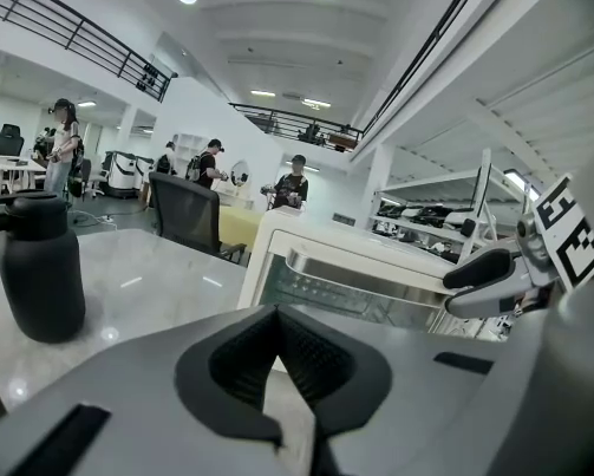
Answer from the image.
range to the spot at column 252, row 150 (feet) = 11.5
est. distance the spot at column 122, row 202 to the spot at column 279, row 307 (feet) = 15.0
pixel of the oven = column 357, row 285
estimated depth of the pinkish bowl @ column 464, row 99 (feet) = pinkish bowl not found
